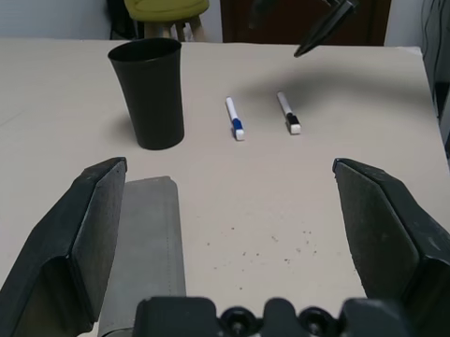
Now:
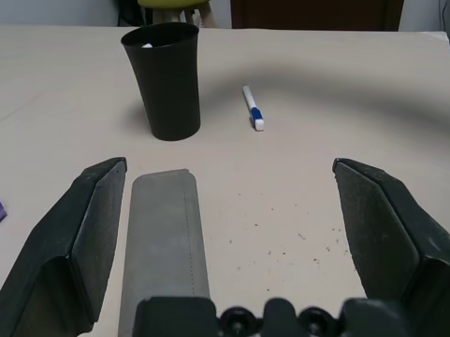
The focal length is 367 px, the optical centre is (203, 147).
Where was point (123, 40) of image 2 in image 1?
[109, 55]
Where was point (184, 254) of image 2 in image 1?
[163, 255]
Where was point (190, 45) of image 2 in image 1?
[173, 59]
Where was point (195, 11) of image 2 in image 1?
[186, 25]
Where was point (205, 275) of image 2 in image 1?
[183, 275]
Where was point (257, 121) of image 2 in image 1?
[238, 132]
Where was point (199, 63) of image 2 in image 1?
[186, 75]
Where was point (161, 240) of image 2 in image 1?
[142, 242]
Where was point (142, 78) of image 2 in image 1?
[128, 91]
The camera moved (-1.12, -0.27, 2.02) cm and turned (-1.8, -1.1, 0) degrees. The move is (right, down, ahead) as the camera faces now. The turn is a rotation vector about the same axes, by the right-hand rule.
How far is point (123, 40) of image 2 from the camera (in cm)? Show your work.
In image 1: (109, 55)
Lens distortion: small
Corrected for the turn = (109, 55) rotated by (1.8, 1.1, 0) degrees = (116, 43)
Parallax in x = 116 - 123 = -7 px, too small to triangulate
Depth ≈ 37.6 cm
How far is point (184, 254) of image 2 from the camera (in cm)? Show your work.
In image 1: (163, 255)
Lens distortion: small
Corrected for the turn = (163, 255) rotated by (1.8, 1.1, 0) degrees = (170, 242)
Parallax in x = 170 - 184 = -14 px
Pixels from centre = 170 - 203 = -33 px
Depth = (focal length · move right - pixels from centre · move ahead) / parallax = (367 · (-1.12) - (-33) · 2.02) / (-14) = (-411.04 - (-66.66)) / (-14) = -344.38 / (-14) = 24.6 cm
